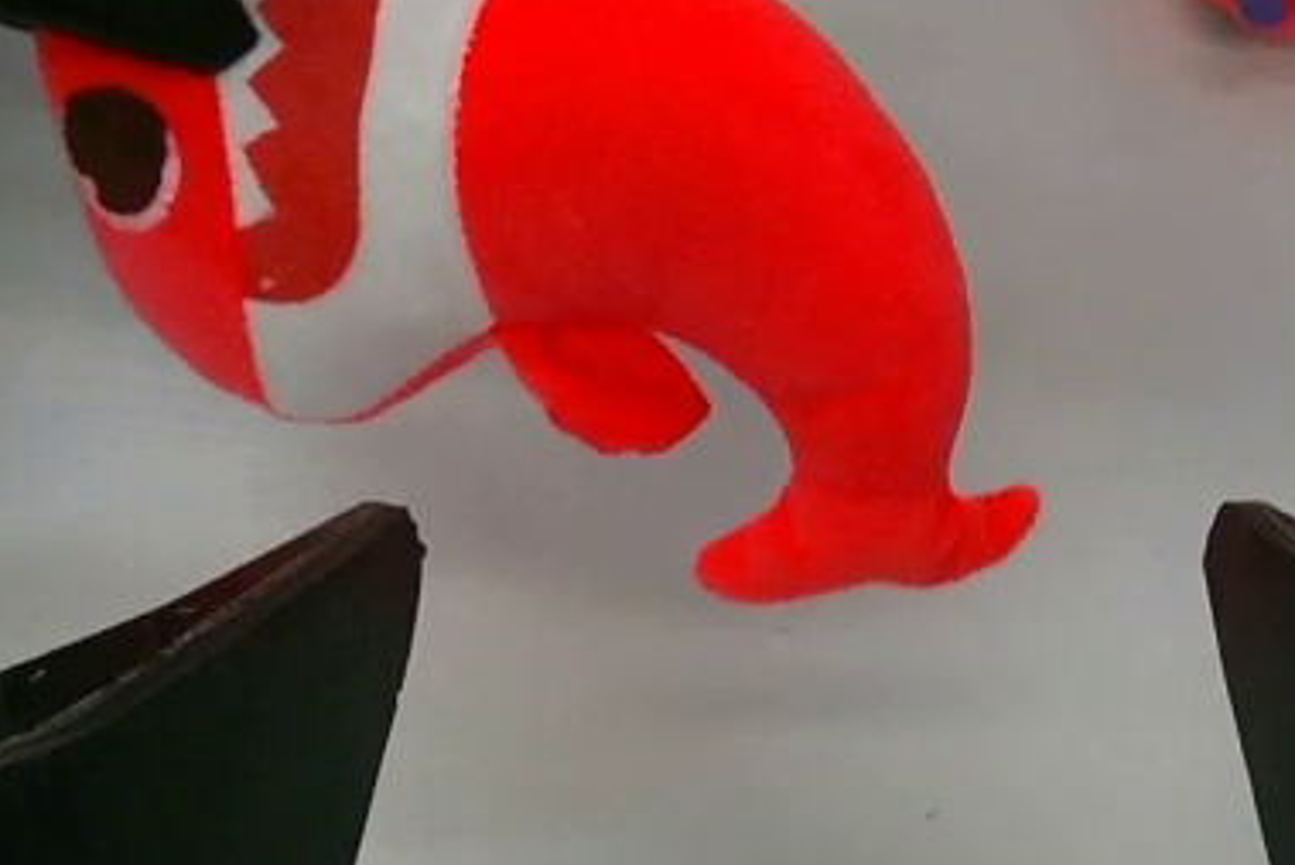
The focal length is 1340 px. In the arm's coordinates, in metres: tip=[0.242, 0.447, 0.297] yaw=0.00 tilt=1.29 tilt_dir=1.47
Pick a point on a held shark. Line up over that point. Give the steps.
Held shark: at (606, 182)
Spot straight below the gripper: (508, 785)
Gap right in the picture ≈ -0.017 m (measured in the arm's xy plane; from this camera angle, the point appears right of the landing spot)
Gap up in the picture ≈ 0.078 m
Picture right, in the arm's axes = (cos(yaw), sin(yaw)) = (cos(0.00), sin(0.00)) = (1.000, 0.000)
Picture up, in the arm's axes = (-sin(yaw), cos(yaw)) = (0.000, 1.000)
Move = gap right × picture right + gap up × picture up = -0.017 × (1.000, 0.000) + 0.078 × (0.000, 1.000) = (-0.017, 0.078) m
Goal = tip + move = (0.242, 0.447) + (-0.017, 0.078) = (0.225, 0.525) m
Distance to move = √((-0.017)² + 0.078²) = 0.080 m
Lined up to begin with (within 0.02 m)? 0.080 ≥ 0.02, so no
